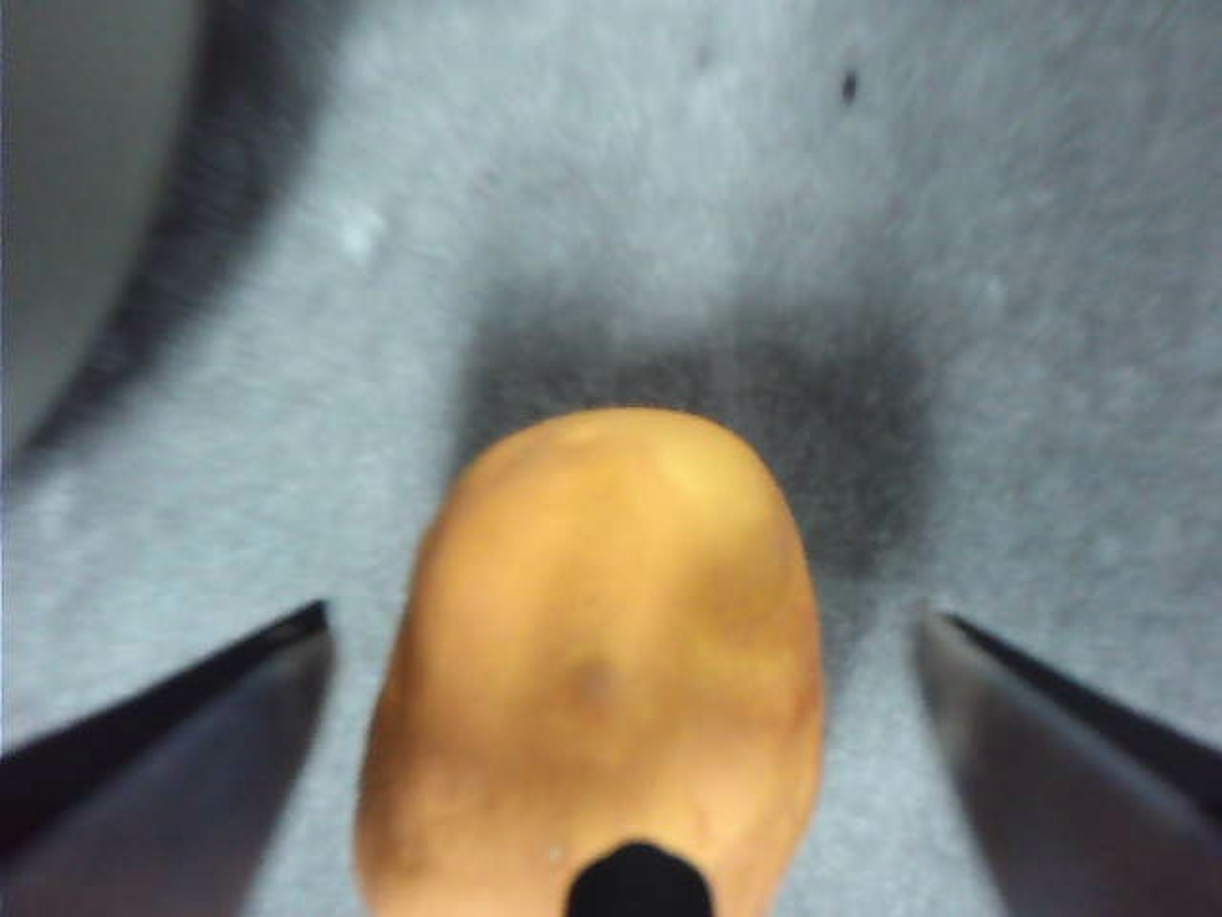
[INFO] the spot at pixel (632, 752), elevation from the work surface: 5.8 cm
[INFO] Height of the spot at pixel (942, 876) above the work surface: 0.0 cm
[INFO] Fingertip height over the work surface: 2.0 cm
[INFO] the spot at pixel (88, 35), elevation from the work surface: 4.5 cm
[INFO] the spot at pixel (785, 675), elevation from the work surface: 4.0 cm
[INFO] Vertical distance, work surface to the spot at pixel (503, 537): 4.5 cm
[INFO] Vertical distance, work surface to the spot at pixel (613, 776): 5.9 cm
